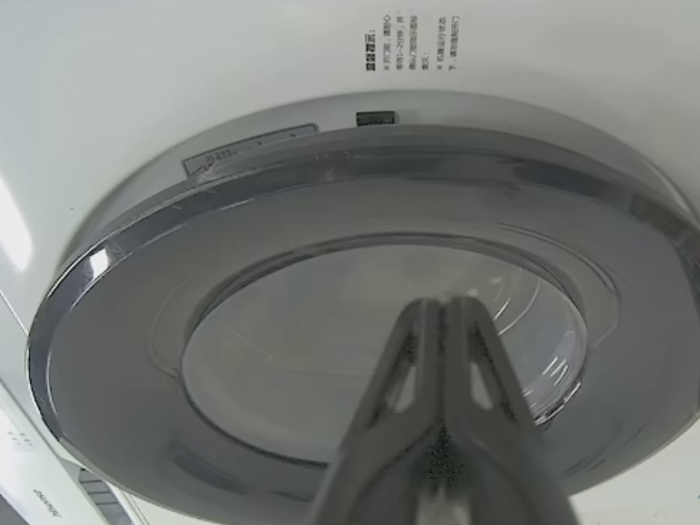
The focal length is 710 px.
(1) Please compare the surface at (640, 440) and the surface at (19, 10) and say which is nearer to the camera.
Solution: the surface at (19, 10)
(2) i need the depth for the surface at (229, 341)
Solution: about 51.4cm
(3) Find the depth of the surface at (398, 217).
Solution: about 38.3cm
